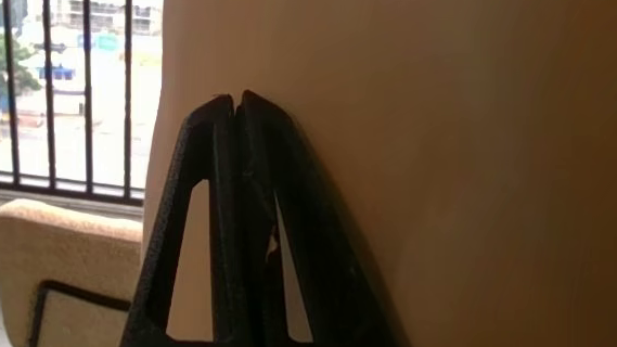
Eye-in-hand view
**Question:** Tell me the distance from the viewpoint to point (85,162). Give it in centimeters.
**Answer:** 217.5 centimeters or so.

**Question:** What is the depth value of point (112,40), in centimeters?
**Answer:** Approximately 200.4 centimeters.

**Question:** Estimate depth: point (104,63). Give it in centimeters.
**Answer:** The depth is 203.4 centimeters.

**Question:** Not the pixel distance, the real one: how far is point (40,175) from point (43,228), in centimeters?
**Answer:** About 112.7 centimeters apart.

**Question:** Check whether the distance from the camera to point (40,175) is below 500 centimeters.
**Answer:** Yes.

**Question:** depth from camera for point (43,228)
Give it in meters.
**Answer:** It's 1.155 meters away.

